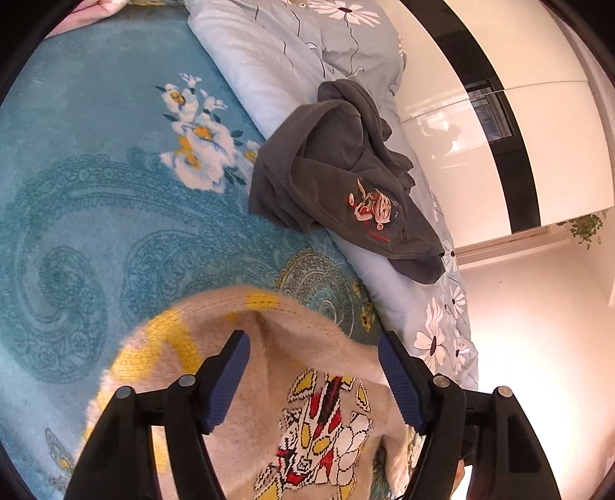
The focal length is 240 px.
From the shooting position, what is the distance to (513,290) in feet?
6.81

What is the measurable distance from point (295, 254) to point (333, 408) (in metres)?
0.20

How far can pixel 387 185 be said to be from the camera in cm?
32.4

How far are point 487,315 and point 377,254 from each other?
272.4 cm

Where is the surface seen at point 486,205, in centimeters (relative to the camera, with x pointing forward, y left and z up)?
(128.0, -123.6, 46.0)

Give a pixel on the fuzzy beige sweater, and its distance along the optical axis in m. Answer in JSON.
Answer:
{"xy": [323, 385], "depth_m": 0.249}

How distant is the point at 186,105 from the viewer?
0.20 meters

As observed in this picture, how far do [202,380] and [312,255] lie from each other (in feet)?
0.80

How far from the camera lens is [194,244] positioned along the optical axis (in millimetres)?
188

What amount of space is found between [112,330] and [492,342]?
2.81 meters

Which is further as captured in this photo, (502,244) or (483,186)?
(502,244)

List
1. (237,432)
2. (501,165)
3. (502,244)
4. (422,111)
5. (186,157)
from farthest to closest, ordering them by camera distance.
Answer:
(502,244) > (501,165) > (422,111) > (186,157) > (237,432)

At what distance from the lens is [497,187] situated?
1176 millimetres

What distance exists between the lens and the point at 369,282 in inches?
14.21

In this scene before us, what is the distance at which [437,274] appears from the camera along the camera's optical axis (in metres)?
0.36

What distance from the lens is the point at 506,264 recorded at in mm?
2417

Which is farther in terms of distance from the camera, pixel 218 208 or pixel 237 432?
pixel 218 208

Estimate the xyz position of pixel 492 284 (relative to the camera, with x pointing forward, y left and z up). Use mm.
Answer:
(2379, -2322, -185)
